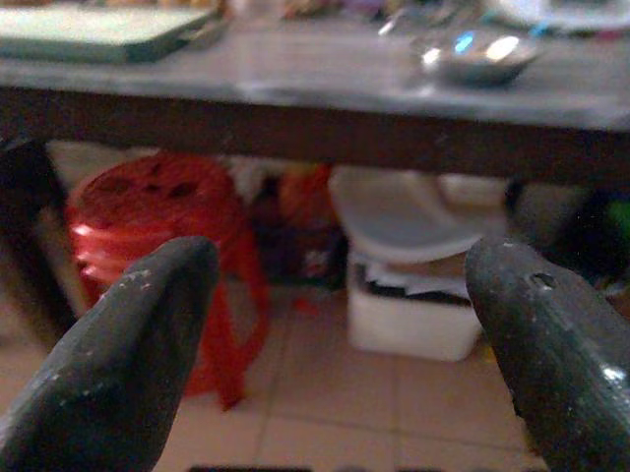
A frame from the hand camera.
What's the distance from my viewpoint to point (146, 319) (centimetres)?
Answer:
6.5
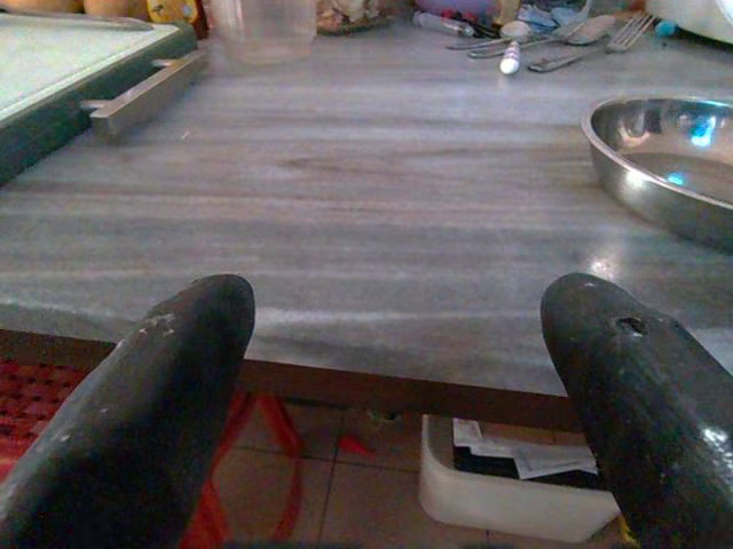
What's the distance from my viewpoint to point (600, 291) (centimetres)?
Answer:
8.7
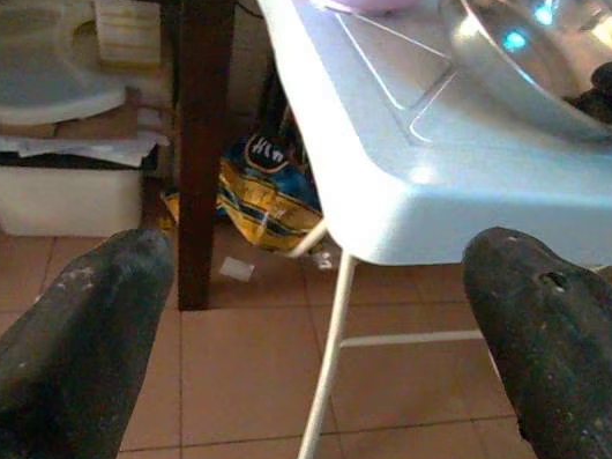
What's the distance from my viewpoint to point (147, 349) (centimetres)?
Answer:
8.6
